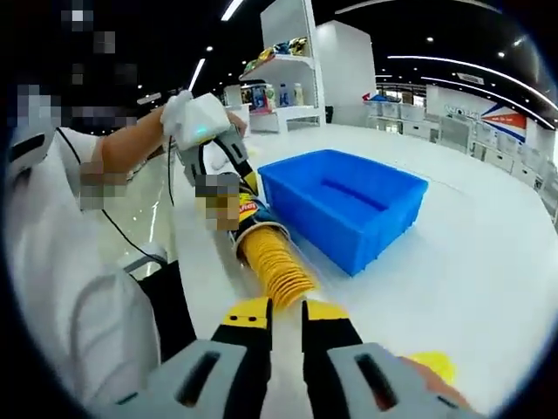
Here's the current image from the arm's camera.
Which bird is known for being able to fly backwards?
The hummingbird is known for being able to fly backwards.

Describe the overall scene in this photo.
A gripper with yellow and black tips reaches over a white table that holds an open container. Beside it, a stack of yellow, chip-like discs is sticking out of a tube. A person in white is on the left, and the bright room behind has a dark ceiling with strip lights and shelves of goods.

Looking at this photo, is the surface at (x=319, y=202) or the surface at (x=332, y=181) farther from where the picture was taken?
the surface at (x=332, y=181)

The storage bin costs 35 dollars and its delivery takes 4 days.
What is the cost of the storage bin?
The storage bin costs 35 dollars.

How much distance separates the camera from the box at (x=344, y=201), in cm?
32.3 cm

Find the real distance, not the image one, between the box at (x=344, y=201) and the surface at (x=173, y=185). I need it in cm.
54.8 cm

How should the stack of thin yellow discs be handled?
Hold it gently, because thin, chip-like pieces could break if squeezed.

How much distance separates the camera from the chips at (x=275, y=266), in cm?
14.9 cm

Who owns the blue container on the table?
Can't tell from the photo.

